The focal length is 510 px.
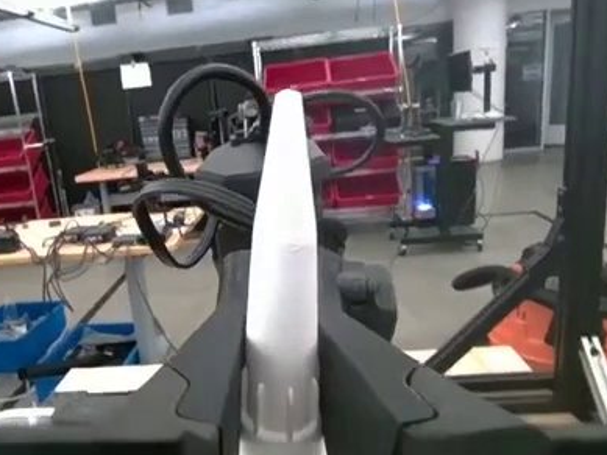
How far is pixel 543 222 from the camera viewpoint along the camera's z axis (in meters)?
4.29

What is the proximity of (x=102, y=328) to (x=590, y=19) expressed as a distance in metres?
2.56

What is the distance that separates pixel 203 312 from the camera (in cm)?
317.2

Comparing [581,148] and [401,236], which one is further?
[401,236]

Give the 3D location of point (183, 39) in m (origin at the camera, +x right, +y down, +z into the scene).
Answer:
(-1.155, -1.797, 4.754)

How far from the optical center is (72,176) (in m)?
4.64

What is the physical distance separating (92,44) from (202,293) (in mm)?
2861

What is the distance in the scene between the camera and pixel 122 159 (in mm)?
4611

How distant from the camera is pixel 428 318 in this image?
2.88 m

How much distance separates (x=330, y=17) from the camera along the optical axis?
479.4 centimetres

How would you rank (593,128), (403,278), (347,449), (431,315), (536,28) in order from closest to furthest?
1. (347,449)
2. (593,128)
3. (431,315)
4. (403,278)
5. (536,28)

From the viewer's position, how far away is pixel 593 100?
59.4 centimetres

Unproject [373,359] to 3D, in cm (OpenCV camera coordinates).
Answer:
(1.0, 2.0, 7.8)

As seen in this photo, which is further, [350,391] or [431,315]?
[431,315]

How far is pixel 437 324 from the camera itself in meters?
2.79

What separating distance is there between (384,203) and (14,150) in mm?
3275

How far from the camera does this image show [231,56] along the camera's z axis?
4.68 m

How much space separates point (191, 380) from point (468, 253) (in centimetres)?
397.3

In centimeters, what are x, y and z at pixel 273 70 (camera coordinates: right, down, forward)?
(-26.7, -133.5, 434.9)

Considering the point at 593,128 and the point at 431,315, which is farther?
the point at 431,315

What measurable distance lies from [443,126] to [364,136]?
0.63m

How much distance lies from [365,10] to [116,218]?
3.51 metres

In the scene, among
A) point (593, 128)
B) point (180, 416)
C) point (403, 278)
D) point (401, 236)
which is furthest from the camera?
point (401, 236)
